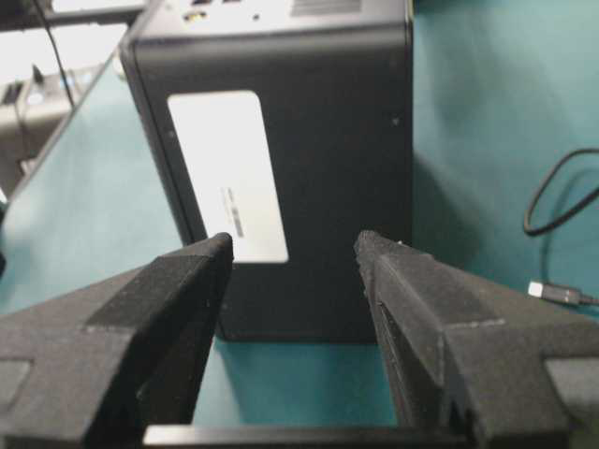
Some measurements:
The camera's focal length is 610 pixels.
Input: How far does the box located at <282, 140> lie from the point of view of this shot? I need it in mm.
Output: approximately 271 millimeters
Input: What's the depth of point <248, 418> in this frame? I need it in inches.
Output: approximately 13.4 inches
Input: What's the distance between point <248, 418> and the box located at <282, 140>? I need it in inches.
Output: approximately 6.4 inches
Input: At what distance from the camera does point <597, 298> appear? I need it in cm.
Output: approximately 36.3 centimeters
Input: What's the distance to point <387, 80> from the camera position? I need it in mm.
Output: approximately 246 millimeters
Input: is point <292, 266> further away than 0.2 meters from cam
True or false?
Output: true
